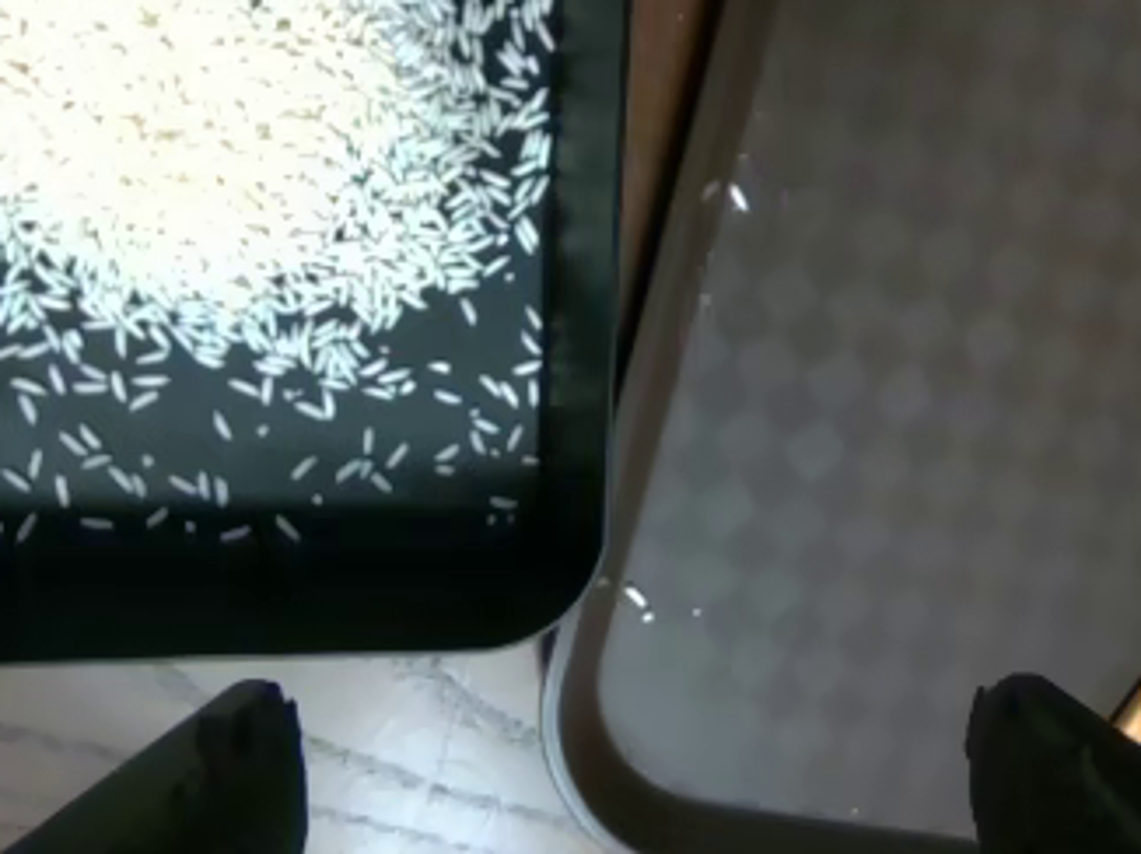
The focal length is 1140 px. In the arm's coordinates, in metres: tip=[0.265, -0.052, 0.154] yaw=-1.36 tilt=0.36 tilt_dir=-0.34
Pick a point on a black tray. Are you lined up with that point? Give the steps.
Black tray: at (26, 596)
Where the gripper would land: (481, 382)
Offset right in the image: about -0.094 m
Offset up in the image: about -0.040 m
Image right, in the arm's axes = (cos(yaw), sin(yaw)) = (cos(-1.36), sin(-1.36)) = (0.209, -0.978)
Image up, in the arm's axes = (-sin(yaw), cos(yaw)) = (0.978, 0.209)
Move = offset right * image right + offset up * image up = -0.094 * (0.209, -0.978) + (-0.040) * (0.978, 0.209) = (-0.059, 0.084) m
Goal = tip + move = (0.265, -0.052) + (-0.059, 0.084) = (0.206, 0.032) m
Distance to move = sqrt((-0.059)^2 + 0.084^2) = 0.103 m
Lined up (within 0.02 m)? 0.103 >= 0.02, so no
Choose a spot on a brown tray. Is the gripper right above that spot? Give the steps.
Brown tray: at (1006, 162)
Where the gripper would land: (481, 382)
Offset right in the image: about 0.121 m
Offset up in the image: about 0.050 m
Image right, in the arm's axes = (cos(yaw), sin(yaw)) = (cos(-1.36), sin(-1.36)) = (0.209, -0.978)
Image up, in the arm's axes = (-sin(yaw), cos(yaw)) = (0.978, 0.209)
Move = offset right * image right + offset up * image up = 0.121 * (0.209, -0.978) + 0.050 * (0.978, 0.209) = (0.074, -0.108) m
Goal = tip + move = (0.265, -0.052) + (0.074, -0.108) = (0.339, -0.160) m
Distance to move = sqrt(0.074^2 + (-0.108)^2) = 0.131 m
Lined up (within 0.02 m)? 0.131 >= 0.02, so no
